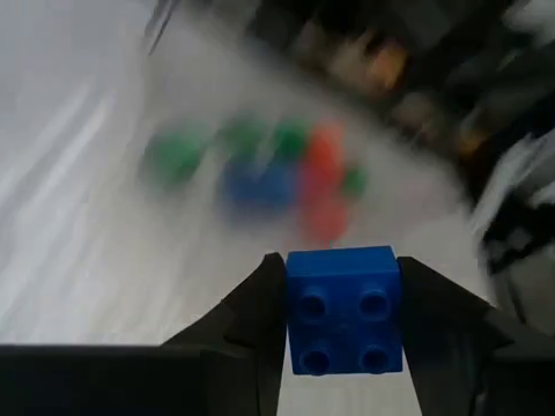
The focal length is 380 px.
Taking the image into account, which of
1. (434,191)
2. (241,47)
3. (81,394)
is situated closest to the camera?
(81,394)

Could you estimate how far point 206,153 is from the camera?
0.318 metres

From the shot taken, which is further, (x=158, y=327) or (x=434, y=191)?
(x=434, y=191)

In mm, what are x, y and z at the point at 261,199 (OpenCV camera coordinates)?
(-12, -7, 309)

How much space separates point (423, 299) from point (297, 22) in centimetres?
46.3

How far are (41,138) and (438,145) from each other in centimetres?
52.1

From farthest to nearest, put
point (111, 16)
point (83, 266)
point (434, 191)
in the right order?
1. point (434, 191)
2. point (111, 16)
3. point (83, 266)

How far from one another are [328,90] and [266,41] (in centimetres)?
10.1

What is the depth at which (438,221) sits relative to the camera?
0.464m

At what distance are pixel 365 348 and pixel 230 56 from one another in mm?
392

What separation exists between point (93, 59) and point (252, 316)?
313 mm

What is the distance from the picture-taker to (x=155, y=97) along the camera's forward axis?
32.3 centimetres

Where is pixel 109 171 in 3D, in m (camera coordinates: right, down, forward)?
(-0.115, -0.025, 0.262)

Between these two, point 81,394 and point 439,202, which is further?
point 439,202

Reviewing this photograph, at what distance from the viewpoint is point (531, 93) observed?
1.620 feet

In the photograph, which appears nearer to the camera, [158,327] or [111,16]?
[158,327]

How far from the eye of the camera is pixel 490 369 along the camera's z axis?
5.5 centimetres

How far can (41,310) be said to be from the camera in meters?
0.198

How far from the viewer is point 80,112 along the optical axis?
0.905 ft

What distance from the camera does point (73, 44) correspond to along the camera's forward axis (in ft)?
1.011

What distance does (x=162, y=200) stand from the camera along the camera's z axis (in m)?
0.271

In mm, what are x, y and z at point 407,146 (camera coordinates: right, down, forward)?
(190, -90, 537)

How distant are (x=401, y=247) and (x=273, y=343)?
338 mm
